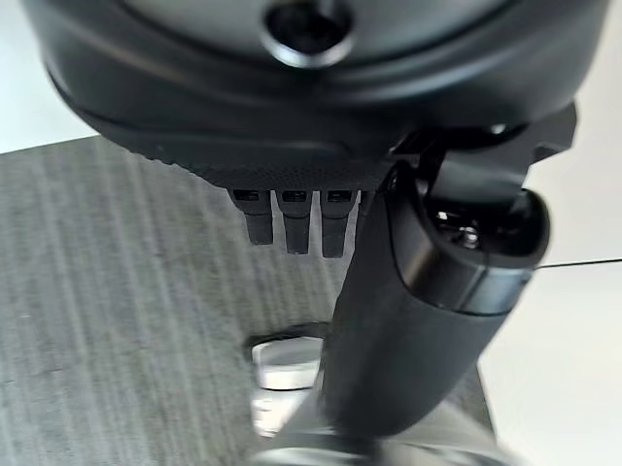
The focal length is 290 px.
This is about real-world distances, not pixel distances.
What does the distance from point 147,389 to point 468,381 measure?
0.602 m

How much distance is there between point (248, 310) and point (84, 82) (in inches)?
19.71

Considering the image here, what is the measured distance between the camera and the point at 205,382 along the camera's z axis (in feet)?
1.664

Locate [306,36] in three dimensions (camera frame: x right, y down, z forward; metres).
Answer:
(-0.003, -0.034, 0.048)

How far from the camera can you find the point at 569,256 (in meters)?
0.386

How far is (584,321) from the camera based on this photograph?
1.263 feet

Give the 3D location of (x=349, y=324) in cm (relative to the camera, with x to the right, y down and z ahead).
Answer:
(0.7, 2.2, 8.2)

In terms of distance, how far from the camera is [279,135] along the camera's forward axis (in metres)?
0.062

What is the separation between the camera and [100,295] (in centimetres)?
49.2

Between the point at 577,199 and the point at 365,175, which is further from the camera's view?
the point at 577,199

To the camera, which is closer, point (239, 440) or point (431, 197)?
point (431, 197)

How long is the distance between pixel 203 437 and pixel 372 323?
57.1cm

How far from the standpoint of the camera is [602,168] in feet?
1.065

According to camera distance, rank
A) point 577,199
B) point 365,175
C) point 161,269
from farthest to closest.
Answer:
point 161,269 > point 577,199 > point 365,175

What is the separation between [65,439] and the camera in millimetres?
479

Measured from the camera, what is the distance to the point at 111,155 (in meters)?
0.504

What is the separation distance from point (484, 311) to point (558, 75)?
0.046m

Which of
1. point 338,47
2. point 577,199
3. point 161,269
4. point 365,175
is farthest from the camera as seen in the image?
point 161,269

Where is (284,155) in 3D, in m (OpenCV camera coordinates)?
(-0.009, -0.021, 0.070)

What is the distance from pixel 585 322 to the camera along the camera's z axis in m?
0.384

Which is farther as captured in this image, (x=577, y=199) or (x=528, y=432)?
(x=528, y=432)

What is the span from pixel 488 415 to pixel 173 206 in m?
0.733

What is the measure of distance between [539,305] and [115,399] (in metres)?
0.693
